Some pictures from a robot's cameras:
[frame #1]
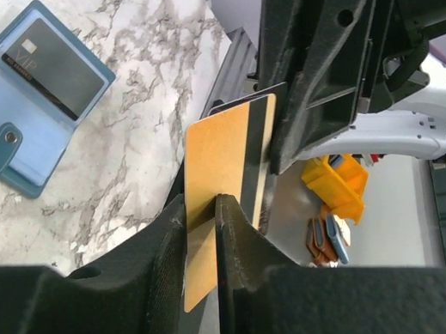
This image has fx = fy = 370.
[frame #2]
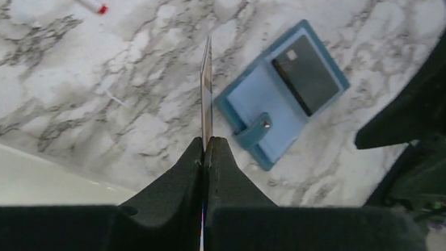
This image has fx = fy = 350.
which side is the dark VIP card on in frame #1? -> left
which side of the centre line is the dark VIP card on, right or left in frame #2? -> right
